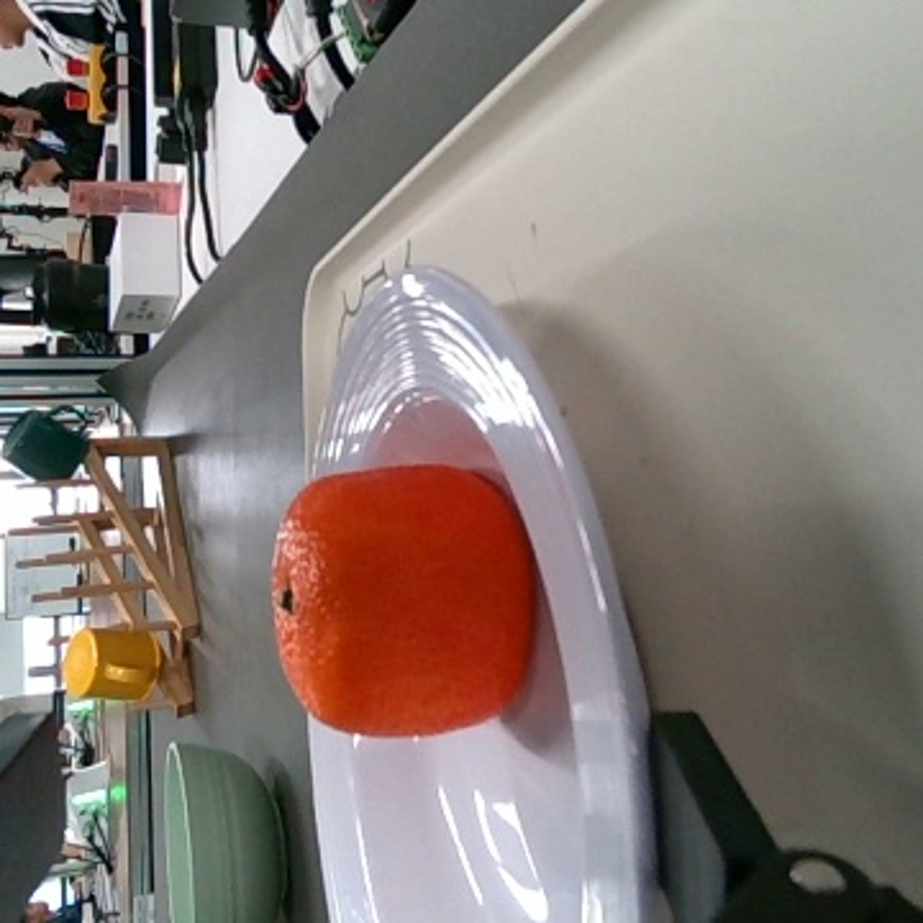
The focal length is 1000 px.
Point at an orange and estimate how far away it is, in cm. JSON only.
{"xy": [406, 560], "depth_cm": 22.3}
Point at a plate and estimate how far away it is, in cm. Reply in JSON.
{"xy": [485, 852], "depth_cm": 27.6}
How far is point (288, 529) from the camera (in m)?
0.241
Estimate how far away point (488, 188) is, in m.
0.276
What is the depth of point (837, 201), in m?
0.154
